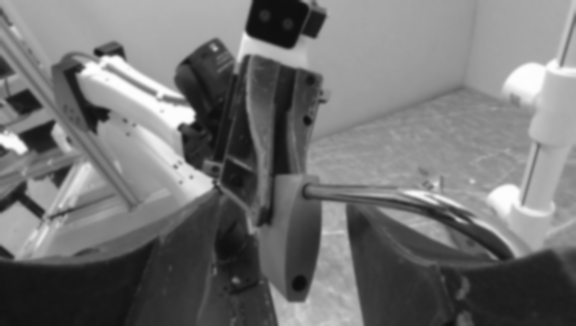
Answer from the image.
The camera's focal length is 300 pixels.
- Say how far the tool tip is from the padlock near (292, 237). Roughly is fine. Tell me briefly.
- The gap is 0.02 meters.
